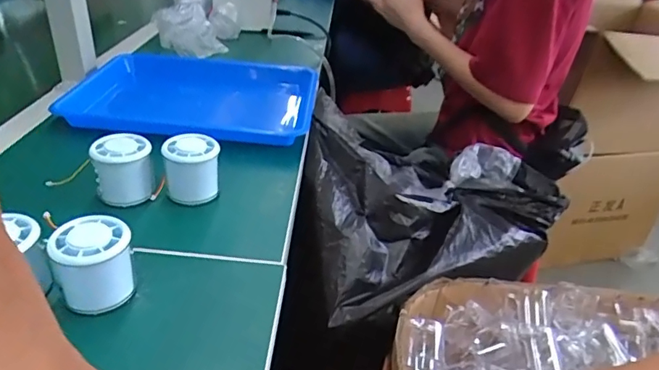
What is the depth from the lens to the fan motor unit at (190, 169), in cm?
52.4
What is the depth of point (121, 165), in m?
0.490
